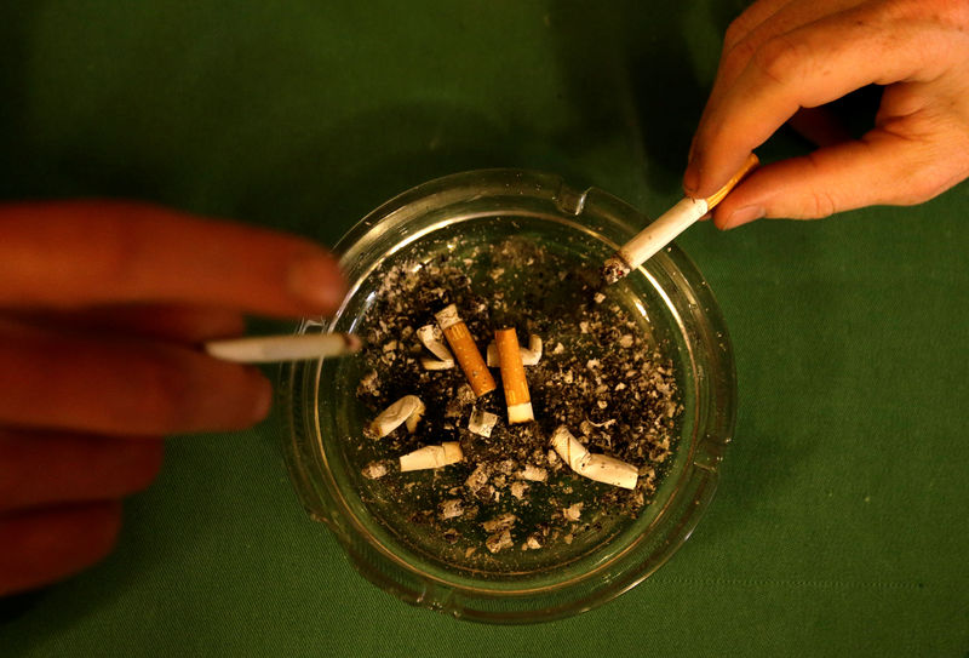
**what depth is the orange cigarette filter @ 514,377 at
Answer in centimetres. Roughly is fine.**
I'd estimate 25 centimetres.

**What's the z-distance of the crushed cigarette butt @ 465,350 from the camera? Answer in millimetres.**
256 millimetres from the camera.

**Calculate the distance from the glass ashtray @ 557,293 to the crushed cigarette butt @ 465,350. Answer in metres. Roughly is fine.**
It comes to 0.04 metres.

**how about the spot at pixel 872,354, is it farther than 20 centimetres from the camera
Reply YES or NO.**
YES.

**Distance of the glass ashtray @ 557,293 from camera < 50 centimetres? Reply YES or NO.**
YES.

